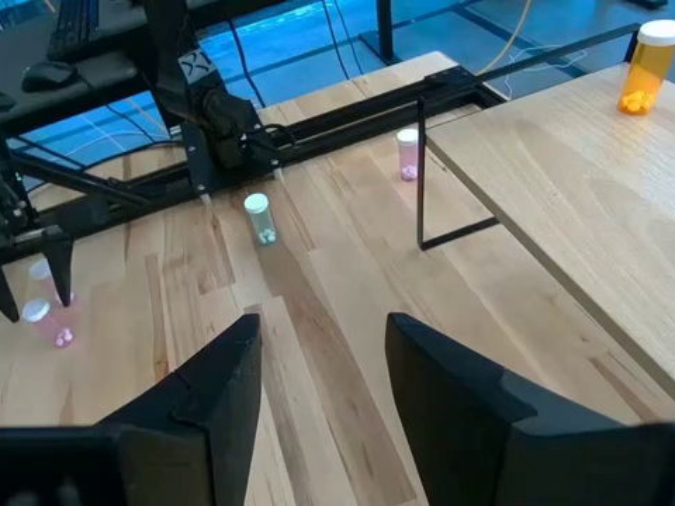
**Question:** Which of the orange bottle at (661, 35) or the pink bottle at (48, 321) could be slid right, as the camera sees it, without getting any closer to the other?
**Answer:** the orange bottle

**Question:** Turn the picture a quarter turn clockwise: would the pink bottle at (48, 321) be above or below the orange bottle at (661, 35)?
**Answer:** above

